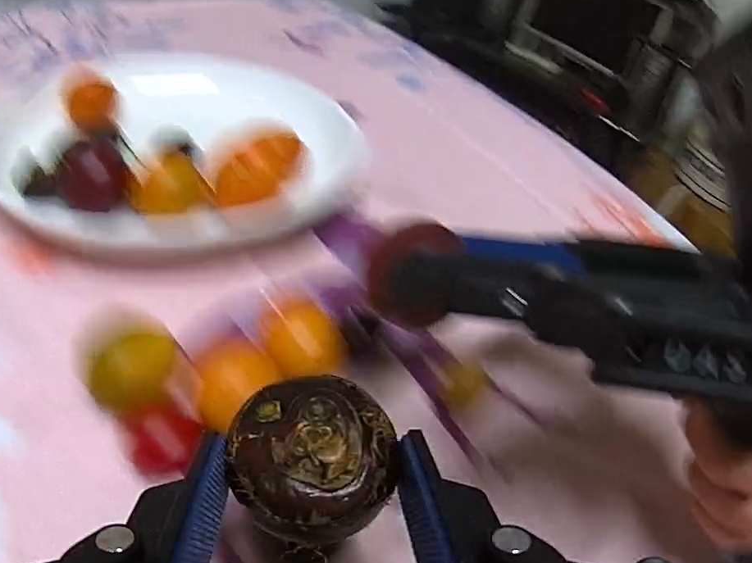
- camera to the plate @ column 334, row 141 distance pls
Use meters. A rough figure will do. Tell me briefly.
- Measured from the camera, the plate @ column 334, row 141 is 0.34 m away.
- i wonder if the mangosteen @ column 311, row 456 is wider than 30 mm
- Yes
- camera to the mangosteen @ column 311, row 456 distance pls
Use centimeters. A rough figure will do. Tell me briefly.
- Looking through the camera, the mangosteen @ column 311, row 456 is about 11 cm away.
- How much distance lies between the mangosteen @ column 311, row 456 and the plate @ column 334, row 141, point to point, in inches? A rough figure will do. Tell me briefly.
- Going straight from the mangosteen @ column 311, row 456 to the plate @ column 334, row 141 covers 11 in.
